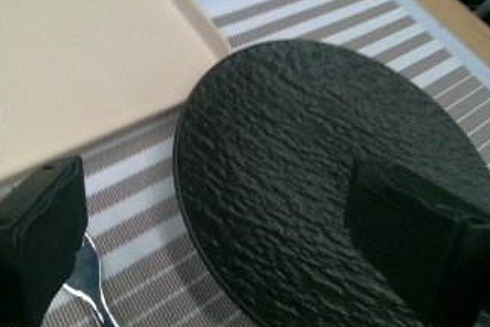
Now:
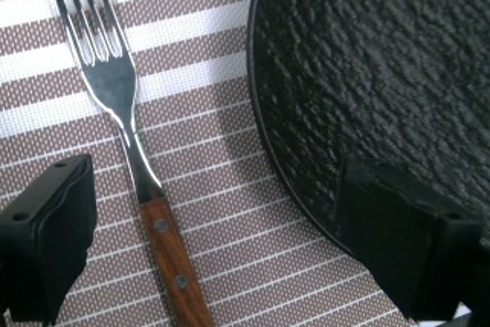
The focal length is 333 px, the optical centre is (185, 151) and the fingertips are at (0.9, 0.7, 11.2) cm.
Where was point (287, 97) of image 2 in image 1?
[225, 237]
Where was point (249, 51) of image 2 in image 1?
[182, 211]
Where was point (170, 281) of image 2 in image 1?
out of view
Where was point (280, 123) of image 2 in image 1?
[226, 260]
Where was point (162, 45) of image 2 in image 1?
[115, 225]
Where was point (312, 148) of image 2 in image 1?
[261, 274]
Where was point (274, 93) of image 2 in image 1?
[213, 238]
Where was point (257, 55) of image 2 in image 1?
[189, 213]
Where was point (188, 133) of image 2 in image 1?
[154, 294]
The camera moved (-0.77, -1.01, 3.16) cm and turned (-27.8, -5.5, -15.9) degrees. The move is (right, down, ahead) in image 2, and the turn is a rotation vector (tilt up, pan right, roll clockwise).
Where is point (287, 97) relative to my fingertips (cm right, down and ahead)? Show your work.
Same point in image 1: (225, 237)
Lens distortion: small
Corrected for the turn = (225, 237) rotated by (27.8, 5.5, 15.9) degrees = (255, 87)
Parallax in x = 255 - 287 = -32 px
Pixels from centre = 255 - 185 = 70 px
Depth = (focal length * move right - pixels from centre * move ahead) / parallax = (333 * (-0.77) - 70 * 3.16) / (-32) = (-256.41 - 221.2) / (-32) = -477.61 / (-32) = 14.9 cm
Right of the camera = (x - centre x) * depth / focal length = (287 - 185) * 14.9 / 333 = 4.6 cm
Down from the camera = (y - centre y) * depth / focal length = (97 - 151) * 14.9 / 333 = -2.4 cm
From the fingertips = (right, down, depth) - fingertips = (4.6, -2.4, 14.9) - (0.9, 0.7, 11.2) = (3.7, -3.1, 3.7) cm
Between the fingers? no
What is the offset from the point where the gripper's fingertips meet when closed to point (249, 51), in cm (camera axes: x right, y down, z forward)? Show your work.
Same point in image 1: (182, 211)
Lens distortion: small
Corrected for the turn = (182, 211) rotated by (27.8, 5.5, 15.9) degrees = (221, 49)
Parallax in x = 221 - 249 = -28 px
Pixels from centre = 221 - 185 = 36 px
Depth = (focal length * move right - pixels from centre * move ahead) / parallax = (333 * (-0.77) - 36 * 3.16) / (-28) = (-256.41 - 113.76) / (-28) = -370.17 / (-28) = 13.2 cm
Right of the camera = (x - centre x) * depth / focal length = (249 - 185) * 13.2 / 333 = 2.5 cm
Down from the camera = (y - centre y) * depth / focal length = (51 - 151) * 13.2 / 333 = -4.0 cm
From the fingertips = (right, down, depth) - fingertips = (2.5, -4.0, 13.2) - (0.9, 0.7, 11.2) = (1.6, -4.7, 2.0) cm
Between the fingers? no
